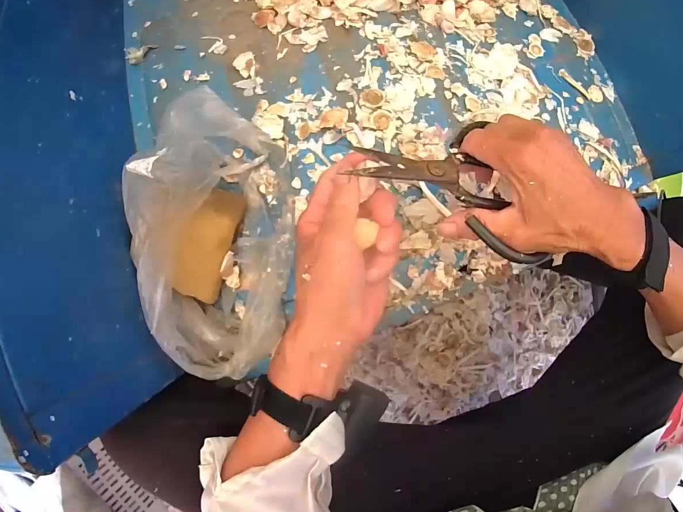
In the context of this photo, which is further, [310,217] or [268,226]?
[268,226]

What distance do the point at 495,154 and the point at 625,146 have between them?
0.982ft

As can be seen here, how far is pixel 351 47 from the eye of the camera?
33.9 cm

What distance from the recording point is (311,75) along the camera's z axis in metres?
0.340

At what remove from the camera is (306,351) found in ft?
0.734

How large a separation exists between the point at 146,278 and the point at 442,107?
0.318 m

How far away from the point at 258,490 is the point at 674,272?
0.332m

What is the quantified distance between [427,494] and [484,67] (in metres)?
0.452

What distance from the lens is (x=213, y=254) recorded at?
296 millimetres

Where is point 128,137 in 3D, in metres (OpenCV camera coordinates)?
(-0.236, -0.129, 0.323)

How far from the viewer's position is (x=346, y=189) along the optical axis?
0.768 feet

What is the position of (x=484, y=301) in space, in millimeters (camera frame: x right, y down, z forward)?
(222, 71, 521)

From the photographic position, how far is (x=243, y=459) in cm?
21.4

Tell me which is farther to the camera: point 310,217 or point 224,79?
point 224,79

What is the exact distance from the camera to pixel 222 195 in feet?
1.009

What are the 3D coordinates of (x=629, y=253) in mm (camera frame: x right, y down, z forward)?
(198, -1, 185)

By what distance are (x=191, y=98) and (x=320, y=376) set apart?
22.2cm

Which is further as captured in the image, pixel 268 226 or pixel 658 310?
pixel 268 226

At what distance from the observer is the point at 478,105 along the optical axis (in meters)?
0.334

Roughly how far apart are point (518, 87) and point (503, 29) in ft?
0.314

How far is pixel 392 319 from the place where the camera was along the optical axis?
337 mm
